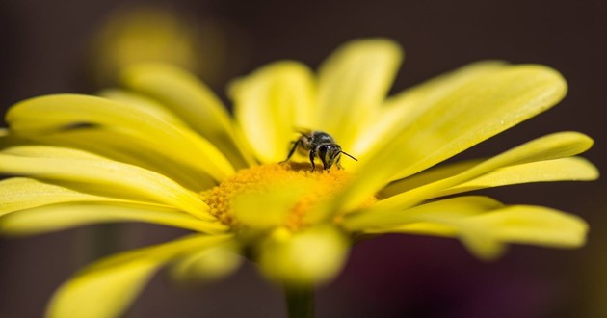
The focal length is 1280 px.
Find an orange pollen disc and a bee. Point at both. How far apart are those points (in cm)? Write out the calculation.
Orange pollen disc: pixel (277, 185), depth ≈ 11.8 cm
Bee: pixel (319, 148), depth ≈ 12.8 cm
Gap across the image ≈ 0.5 cm
Depth gap = 12.8 - 11.8 = 1.0 cm
Straight-line distance = √(gap across the image² + depth gap²) = √(0.5² + 1.0²) = 1.1 cm
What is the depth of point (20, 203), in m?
0.114
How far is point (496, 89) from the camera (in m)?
0.126
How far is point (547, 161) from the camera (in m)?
0.116
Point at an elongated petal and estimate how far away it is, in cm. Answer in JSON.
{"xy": [459, 124], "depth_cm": 12.4}
